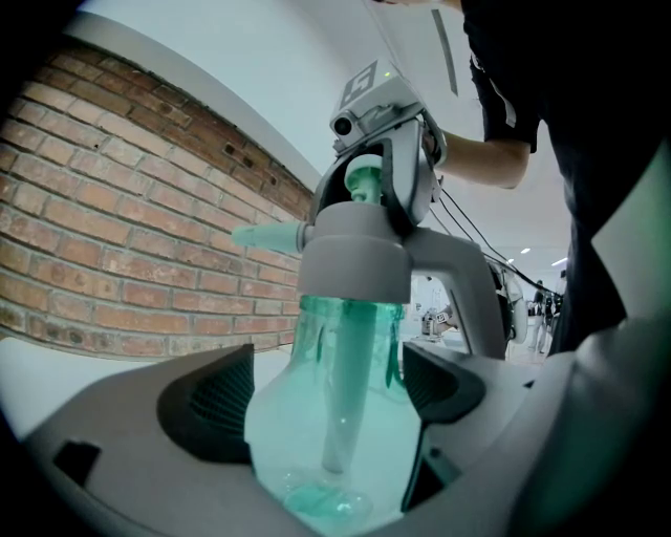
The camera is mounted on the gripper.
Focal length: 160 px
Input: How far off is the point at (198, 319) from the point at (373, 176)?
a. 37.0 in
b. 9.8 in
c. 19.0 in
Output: c
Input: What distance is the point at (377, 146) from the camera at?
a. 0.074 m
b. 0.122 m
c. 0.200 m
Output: b
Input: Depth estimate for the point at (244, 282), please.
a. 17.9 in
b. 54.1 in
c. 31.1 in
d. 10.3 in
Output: a
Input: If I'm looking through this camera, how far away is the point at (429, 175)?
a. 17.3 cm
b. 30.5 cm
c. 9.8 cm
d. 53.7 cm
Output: c
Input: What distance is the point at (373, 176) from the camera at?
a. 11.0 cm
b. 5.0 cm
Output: a
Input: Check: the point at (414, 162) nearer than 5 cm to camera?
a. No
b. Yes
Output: a
